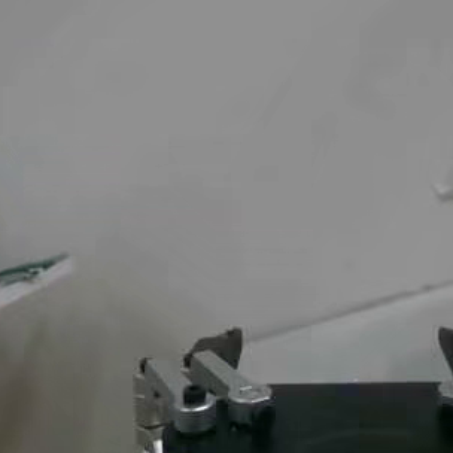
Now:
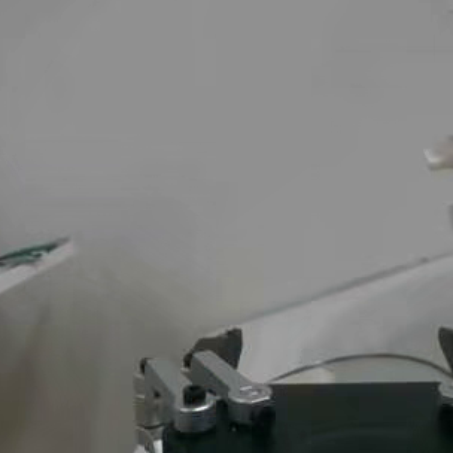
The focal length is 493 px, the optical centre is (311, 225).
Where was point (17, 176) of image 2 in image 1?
[18, 190]
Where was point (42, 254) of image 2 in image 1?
[39, 271]
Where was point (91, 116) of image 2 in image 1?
[95, 132]
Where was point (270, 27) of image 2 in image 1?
[278, 48]
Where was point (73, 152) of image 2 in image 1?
[76, 167]
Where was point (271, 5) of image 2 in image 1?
[280, 26]
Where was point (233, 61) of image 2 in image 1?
[239, 81]
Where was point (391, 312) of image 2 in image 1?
[393, 339]
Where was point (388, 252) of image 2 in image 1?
[391, 277]
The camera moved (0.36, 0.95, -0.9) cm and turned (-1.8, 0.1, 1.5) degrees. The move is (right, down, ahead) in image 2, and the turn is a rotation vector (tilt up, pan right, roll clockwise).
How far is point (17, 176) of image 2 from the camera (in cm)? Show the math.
In image 1: (18, 190)
Lens distortion: small
Without the rotation = (18, 190) rotated by (1.8, -0.1, -1.5) degrees = (15, 182)
Parallax in y = 182 - 176 = 6 px, too small to triangulate
Depth by eye ~ 75.8 cm
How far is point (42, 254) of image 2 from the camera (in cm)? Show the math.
In image 1: (39, 271)
Lens distortion: small
Without the rotation = (39, 271) rotated by (1.8, -0.1, -1.5) degrees = (40, 263)
Parallax in y = 263 - 254 = 9 px, too small to triangulate
Depth by eye ~ 57.6 cm
